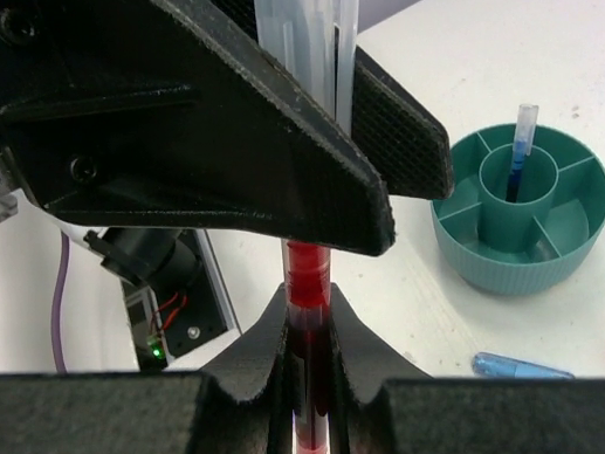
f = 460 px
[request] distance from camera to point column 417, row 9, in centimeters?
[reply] Roughly 68.1 centimeters.
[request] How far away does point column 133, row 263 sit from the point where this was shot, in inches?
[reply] It's roughly 18.4 inches from the lens.
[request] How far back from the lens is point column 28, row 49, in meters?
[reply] The camera is 0.088 meters from point column 28, row 49.
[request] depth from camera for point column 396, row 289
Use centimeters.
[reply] It's roughly 48.7 centimeters from the lens.
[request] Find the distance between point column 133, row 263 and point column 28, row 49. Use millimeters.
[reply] Estimated: 403 millimeters.
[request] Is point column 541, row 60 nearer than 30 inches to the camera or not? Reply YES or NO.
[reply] YES
